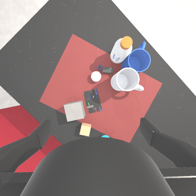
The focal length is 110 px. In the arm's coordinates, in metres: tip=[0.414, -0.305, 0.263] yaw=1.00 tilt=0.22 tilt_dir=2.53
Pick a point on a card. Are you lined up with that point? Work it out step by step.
Card: pixel (92, 101)
Spot straight below the gripper: (94, 100)
Gap right in the image: about -0.009 m
Gap up in the image: about -0.003 m
Image right, in the arm's axes = (cos(yaw), sin(yaw)) = (cos(1.00), sin(1.00)) = (0.540, 0.841)
Image up, in the arm's axes = (-sin(yaw), cos(yaw)) = (-0.841, 0.540)
Move = gap right * image right + gap up * image up = -0.009 * (0.540, 0.841) + (-0.003) * (-0.841, 0.540) = (-0.002, -0.009) m
Target = tip + move = (0.414, -0.305) + (-0.002, -0.009) = (0.412, -0.314) m
Length of the move = sqrt((-0.002)^2 + (-0.009)^2) = 0.009 m
Lined up (within 0.02 m)? 0.009 < 0.02, so yes
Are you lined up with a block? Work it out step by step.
Block: pixel (85, 129)
Spot straight below the gripper: (94, 100)
Gap right in the image: about -0.034 m
Gap up in the image: about -0.100 m
Image right, in the arm's axes = (cos(yaw), sin(yaw)) = (cos(1.00), sin(1.00)) = (0.540, 0.841)
Image up, in the arm's axes = (-sin(yaw), cos(yaw)) = (-0.841, 0.540)
Move = gap right * image right + gap up * image up = -0.034 * (0.540, 0.841) + (-0.100) * (-0.841, 0.540) = (0.066, -0.083) m
Target = tip + move = (0.414, -0.305) + (0.066, -0.083) = (0.480, -0.388) m
Length of the move = sqrt(0.066^2 + (-0.083)^2) = 0.106 m
Lined up (within 0.02 m)? 0.106 >= 0.02, so no
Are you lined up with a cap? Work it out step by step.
Cap: pixel (96, 76)
Spot straight below the gripper: (94, 100)
Gap right in the image: about 0.005 m
Gap up in the image: about 0.086 m
Image right, in the arm's axes = (cos(yaw), sin(yaw)) = (cos(1.00), sin(1.00)) = (0.540, 0.841)
Image up, in the arm's axes = (-sin(yaw), cos(yaw)) = (-0.841, 0.540)
Move = gap right * image right + gap up * image up = 0.005 * (0.540, 0.841) + 0.086 * (-0.841, 0.540) = (-0.070, 0.051) m
Target = tip + move = (0.414, -0.305) + (-0.070, 0.051) = (0.344, -0.254) m
Length of the move = sqrt((-0.070)^2 + 0.051^2) = 0.087 m
Lined up (within 0.02 m)? 0.087 >= 0.02, so no
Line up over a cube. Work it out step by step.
Cube: pixel (74, 111)
Spot straight below the gripper: (94, 100)
Gap right in the image: about -0.067 m
Gap up in the image: about -0.030 m
Image right, in the arm's axes = (cos(yaw), sin(yaw)) = (cos(1.00), sin(1.00)) = (0.540, 0.841)
Image up, in the arm's axes = (-sin(yaw), cos(yaw)) = (-0.841, 0.540)
Move = gap right * image right + gap up * image up = -0.067 * (0.540, 0.841) + (-0.030) * (-0.841, 0.540) = (-0.011, -0.073) m
Target = tip + move = (0.414, -0.305) + (-0.011, -0.073) = (0.403, -0.378) m
Length of the move = sqrt((-0.011)^2 + (-0.073)^2) = 0.074 m
Lined up to begin with (within 0.02 m)? 0.074 >= 0.02, so no
